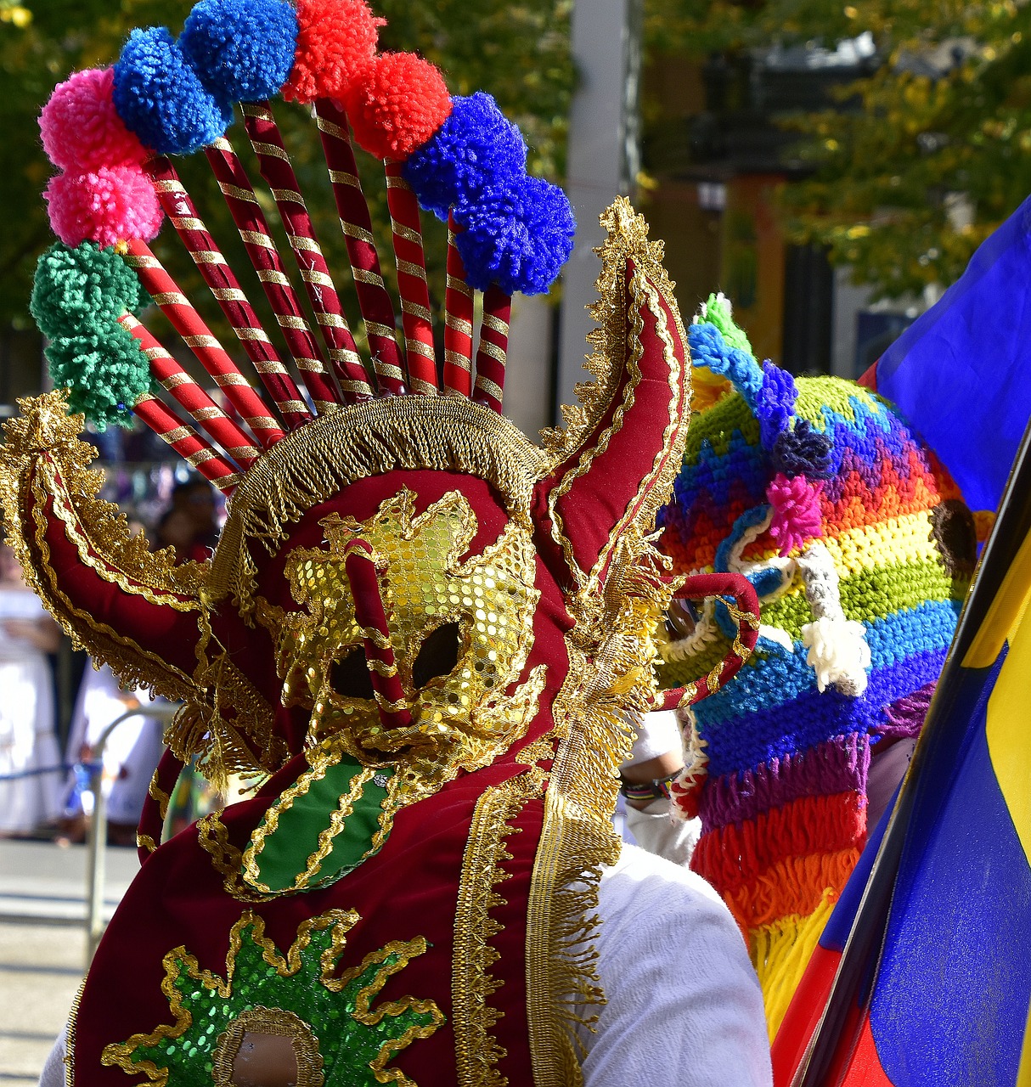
Operator: Calculate the distance from the knitted striped hat located at 818,633 to the red and gold striped rod located at 307,250. Measure in metres.
Robot: 0.53 metres.
Operator: Is the gold sequined mask nearer to the point the photo was taken from than the knitted striped hat located at 818,633? (Y/N)
Robot: Y.
Operator: So how far away from us is the red corded loop located at 740,644 in this picture? Measure in metres.
Robot: 1.51 metres.
Operator: please estimate depth for the white yarn tassel located at 832,627
Measure in metres.
Robot: 1.65 metres.
Operator: What's the distance between the gold sequined mask located at 423,640 and the spot at 8,485? Measure in metres.
Robot: 0.34 metres.
Operator: Report the depth value at the red and gold striped rod located at 307,250. Measure in metres.
Robot: 1.47 metres.
